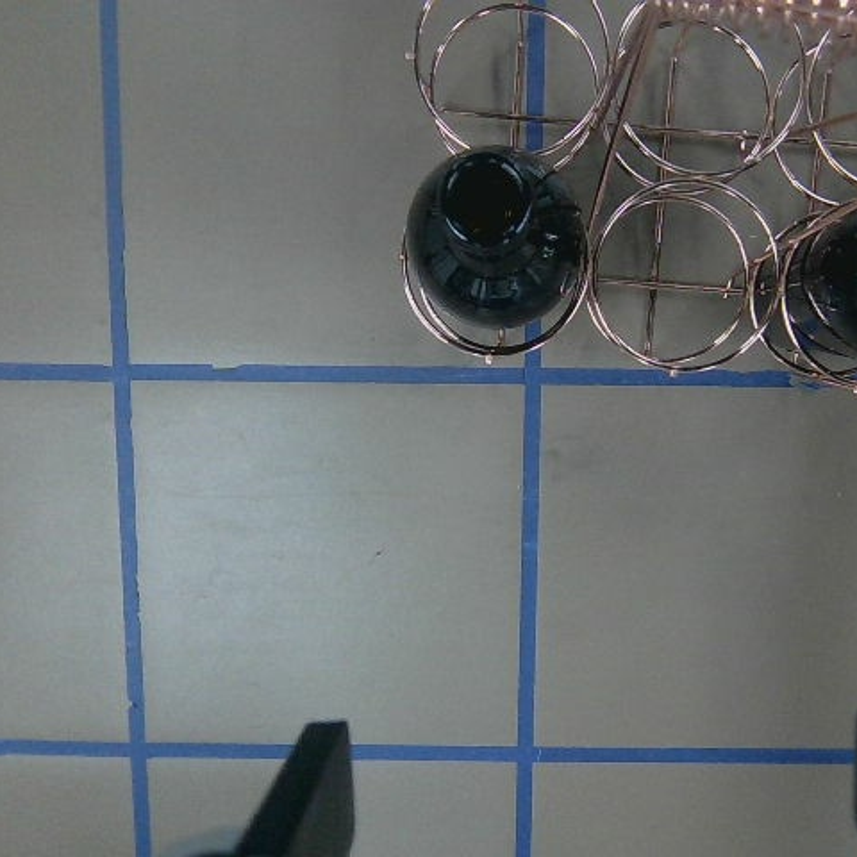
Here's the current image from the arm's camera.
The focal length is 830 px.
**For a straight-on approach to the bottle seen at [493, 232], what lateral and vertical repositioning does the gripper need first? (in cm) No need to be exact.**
left: 2, up: 11

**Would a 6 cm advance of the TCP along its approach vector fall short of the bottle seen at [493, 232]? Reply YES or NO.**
YES

